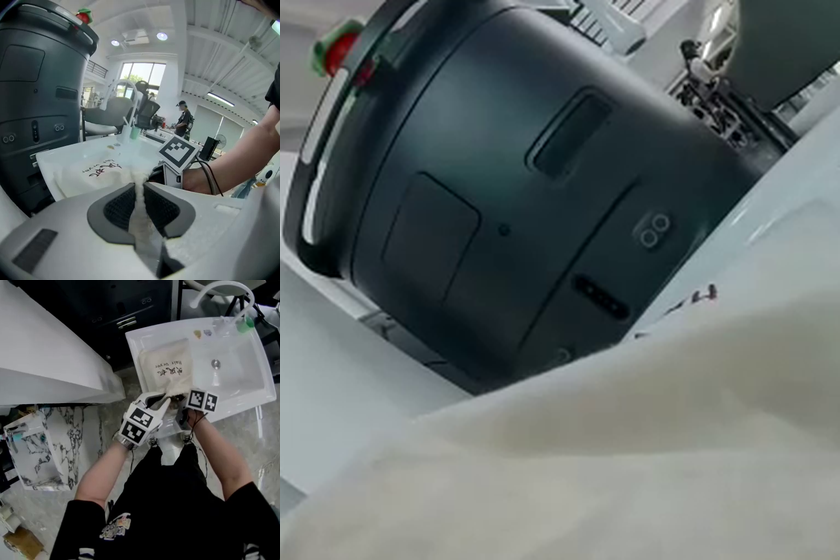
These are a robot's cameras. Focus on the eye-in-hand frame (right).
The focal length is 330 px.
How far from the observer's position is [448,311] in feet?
1.82

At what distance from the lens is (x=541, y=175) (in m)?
0.47

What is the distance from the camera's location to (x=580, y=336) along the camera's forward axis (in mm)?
505

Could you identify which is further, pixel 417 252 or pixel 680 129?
pixel 417 252

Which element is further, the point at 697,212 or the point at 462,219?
the point at 462,219

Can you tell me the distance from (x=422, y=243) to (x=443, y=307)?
9.9 centimetres

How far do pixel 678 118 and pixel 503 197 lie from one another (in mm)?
255

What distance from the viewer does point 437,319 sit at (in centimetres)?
56.4

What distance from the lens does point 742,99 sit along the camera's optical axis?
565 mm

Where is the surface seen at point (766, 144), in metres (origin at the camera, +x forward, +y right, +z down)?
(0.653, 0.421, -0.334)

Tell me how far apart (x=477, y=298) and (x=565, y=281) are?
5.44 inches

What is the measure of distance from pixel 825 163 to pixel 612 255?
29.1 cm

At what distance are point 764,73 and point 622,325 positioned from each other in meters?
0.48

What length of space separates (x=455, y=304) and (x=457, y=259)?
71 millimetres

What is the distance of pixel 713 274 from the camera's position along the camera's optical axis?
28.2 cm

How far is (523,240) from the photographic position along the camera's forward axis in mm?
492

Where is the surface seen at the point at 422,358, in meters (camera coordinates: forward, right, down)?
(0.594, -0.238, 0.120)

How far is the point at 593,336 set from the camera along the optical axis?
19.69 inches

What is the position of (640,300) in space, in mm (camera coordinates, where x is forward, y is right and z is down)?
(470, 110, 27)

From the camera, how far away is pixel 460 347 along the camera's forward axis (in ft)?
1.86
